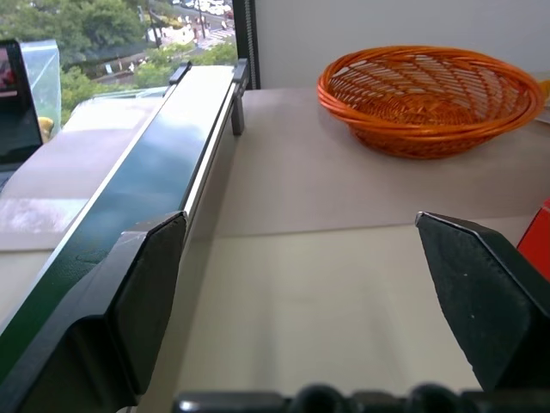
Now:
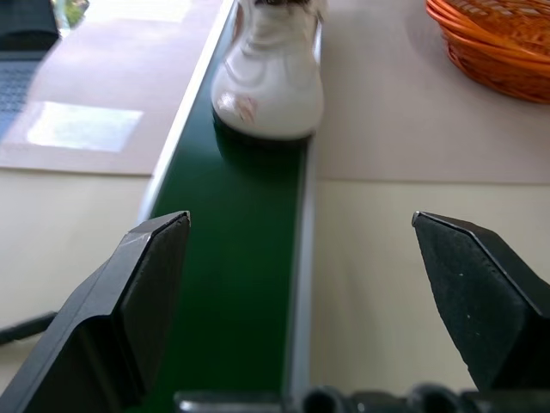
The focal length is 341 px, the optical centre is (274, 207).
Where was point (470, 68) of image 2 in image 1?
[362, 138]
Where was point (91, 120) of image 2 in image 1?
[45, 209]
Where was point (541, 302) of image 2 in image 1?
on the gripper
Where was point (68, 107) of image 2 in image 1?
[29, 201]
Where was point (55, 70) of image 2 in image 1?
[26, 174]
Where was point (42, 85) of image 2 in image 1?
[12, 186]
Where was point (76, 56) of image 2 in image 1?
[44, 162]
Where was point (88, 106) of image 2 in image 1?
[45, 199]
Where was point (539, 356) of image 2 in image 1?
on the gripper
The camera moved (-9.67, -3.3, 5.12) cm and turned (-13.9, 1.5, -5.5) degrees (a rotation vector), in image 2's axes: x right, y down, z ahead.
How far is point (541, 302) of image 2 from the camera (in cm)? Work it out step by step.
In image 1: it moves with the camera, so can't triangulate
Depth by eye ≈ 6.0 cm
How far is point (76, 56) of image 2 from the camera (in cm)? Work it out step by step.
In image 1: (44, 162)
Lens distortion: small
Corrected for the turn = (44, 162) rotated by (13.9, -1.5, 5.5) degrees = (23, 46)
Disparity in x = 23 − 76 = -53 px
Pixels from centre = 23 − 274 = -251 px
Depth = (focal length × move right − pixels from centre × move ahead) ÷ disparity = (341 × (-9.67) − (-251) × 5.12) ÷ (-53) = (-3297.47 − (-1285.12)) ÷ (-53) = -2012.35 ÷ (-53) = 38.0 cm
